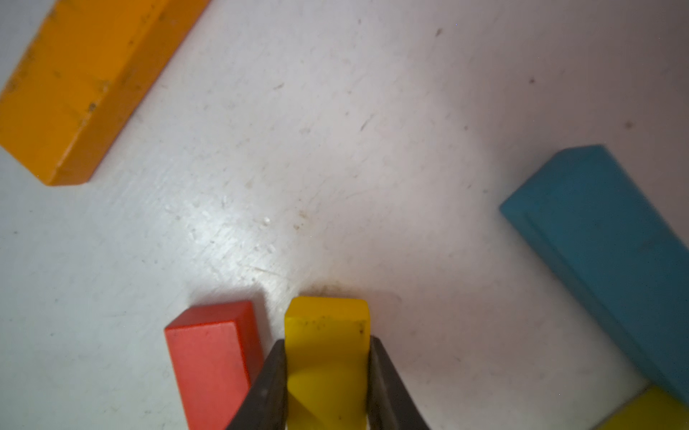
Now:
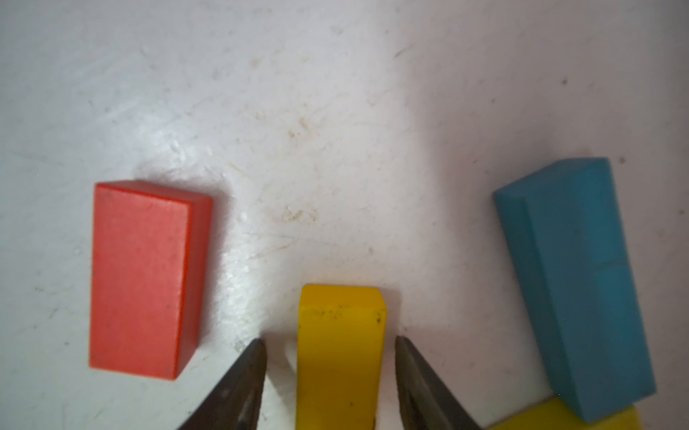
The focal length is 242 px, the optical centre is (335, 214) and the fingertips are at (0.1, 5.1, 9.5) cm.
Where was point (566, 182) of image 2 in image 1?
[567, 182]
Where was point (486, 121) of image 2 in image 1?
[466, 147]
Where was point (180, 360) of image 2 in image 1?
out of view
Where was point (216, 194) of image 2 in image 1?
[253, 296]
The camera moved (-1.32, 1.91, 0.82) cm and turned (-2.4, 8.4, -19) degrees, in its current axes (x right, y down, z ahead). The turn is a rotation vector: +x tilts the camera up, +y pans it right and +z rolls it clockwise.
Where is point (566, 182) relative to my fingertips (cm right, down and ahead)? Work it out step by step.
In image 1: (567, 182)
Lens distortion: small
Without the rotation = (567, 182) rotated by (2.4, -8.4, 19) degrees = (507, 239)
Disparity in x = 507 - 566 = -59 px
Pixels from centre = 507 - 335 = 172 px
Depth = (focal length * move right - pixels from centre * move ahead) / disparity = (242 * (-1.32) - 172 * 0.82) / (-59) = (-319.44 - 141.04) / (-59) = -460.48 / (-59) = 7.8 cm
Right of the camera = (x - centre x) * depth / focal length = (566 - 335) * 7.8 / 242 = 7.4 cm
Down from the camera = (y - centre y) * depth / focal length = (182 - 214) * 7.8 / 242 = -1.0 cm
From the fingertips = (right, down, depth) - fingertips = (7.4, -1.0, 7.8) - (0.1, 5.1, 9.5) = (7.3, -6.1, -1.7) cm
Is that point where the fingertips would close? no
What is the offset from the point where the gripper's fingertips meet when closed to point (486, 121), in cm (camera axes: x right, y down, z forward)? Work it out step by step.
In image 1: (466, 147)
Lens distortion: small
Without the rotation = (466, 147) rotated by (2.4, -8.4, 19) degrees = (440, 179)
Disparity in y = 179 - 121 = 58 px
Pixels from centre = 179 - 214 = -35 px
Depth = (focal length * move down - pixels from centre * move ahead) / disparity = (242 * 1.91 - (-35) * 0.82) / 58 = (462.22 - (-28.7)) / 58 = 490.92 / 58 = 8.5 cm
Right of the camera ≈ 5.3 cm
Down from the camera ≈ -3.1 cm
From the fingertips = (right, down, depth) - fingertips = (5.3, -3.1, 8.5) - (0.1, 5.1, 9.5) = (5.2, -8.2, -1.0) cm
Is that point where the fingertips would close? no
